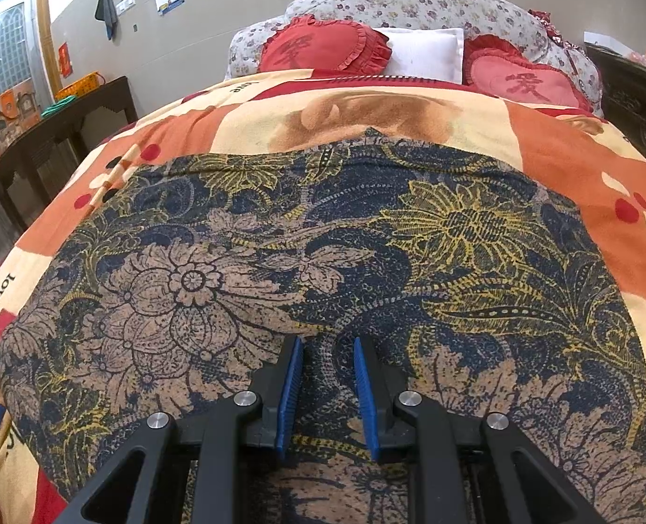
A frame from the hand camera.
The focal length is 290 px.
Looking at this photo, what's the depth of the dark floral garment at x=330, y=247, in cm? The depth is 15.8 centimetres.
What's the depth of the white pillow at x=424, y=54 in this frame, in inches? Estimated at 23.0 inches.
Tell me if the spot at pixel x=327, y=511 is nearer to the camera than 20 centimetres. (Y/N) Y
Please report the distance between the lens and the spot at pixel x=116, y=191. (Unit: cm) 26.7 centimetres, roughly.
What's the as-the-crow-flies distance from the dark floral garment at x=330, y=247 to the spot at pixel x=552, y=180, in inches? About 8.1 inches apart.
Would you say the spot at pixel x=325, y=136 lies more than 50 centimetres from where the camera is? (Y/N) N
